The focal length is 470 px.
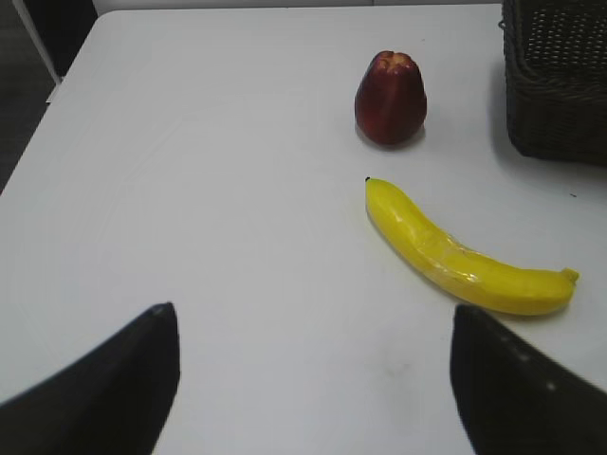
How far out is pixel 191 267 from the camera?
384 mm

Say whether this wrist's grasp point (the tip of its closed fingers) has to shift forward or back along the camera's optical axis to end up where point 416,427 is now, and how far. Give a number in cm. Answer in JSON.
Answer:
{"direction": "forward", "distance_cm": 18.8}

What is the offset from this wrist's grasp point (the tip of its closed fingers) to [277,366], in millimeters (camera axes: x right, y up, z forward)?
(-21, -78, 212)

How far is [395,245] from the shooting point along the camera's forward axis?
0.379 meters

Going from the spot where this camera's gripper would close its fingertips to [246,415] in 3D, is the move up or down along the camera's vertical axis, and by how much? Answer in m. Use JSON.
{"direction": "down", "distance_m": 0.104}

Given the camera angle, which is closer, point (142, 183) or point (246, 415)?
point (246, 415)

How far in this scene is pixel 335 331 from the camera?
349 millimetres

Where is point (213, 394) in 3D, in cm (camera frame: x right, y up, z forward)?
(-6.1, -12.5, 32.0)

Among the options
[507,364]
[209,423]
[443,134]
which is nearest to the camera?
[507,364]

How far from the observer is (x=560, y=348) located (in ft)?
1.124

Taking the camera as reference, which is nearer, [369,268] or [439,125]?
[369,268]

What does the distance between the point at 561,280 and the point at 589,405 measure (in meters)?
0.312

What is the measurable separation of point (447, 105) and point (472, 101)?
0.100 ft

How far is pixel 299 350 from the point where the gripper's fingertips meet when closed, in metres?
0.230

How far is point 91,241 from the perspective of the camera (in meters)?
0.400

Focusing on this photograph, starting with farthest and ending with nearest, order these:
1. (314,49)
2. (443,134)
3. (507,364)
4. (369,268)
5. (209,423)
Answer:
(314,49) > (443,134) > (369,268) > (209,423) > (507,364)

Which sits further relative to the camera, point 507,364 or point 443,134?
point 443,134

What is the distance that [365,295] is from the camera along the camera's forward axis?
0.369 meters

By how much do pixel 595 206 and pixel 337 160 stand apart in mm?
238

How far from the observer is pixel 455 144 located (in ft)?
1.566

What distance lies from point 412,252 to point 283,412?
15.2 centimetres

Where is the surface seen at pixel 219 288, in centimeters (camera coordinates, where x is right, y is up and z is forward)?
(-6.7, -6.1, 37.2)

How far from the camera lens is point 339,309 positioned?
1.185ft

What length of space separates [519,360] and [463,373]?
0.95 inches

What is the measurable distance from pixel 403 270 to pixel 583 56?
0.348 metres

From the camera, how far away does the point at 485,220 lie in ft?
1.367

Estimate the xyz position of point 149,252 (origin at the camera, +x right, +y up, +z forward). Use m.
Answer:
(-0.129, -0.034, 0.393)
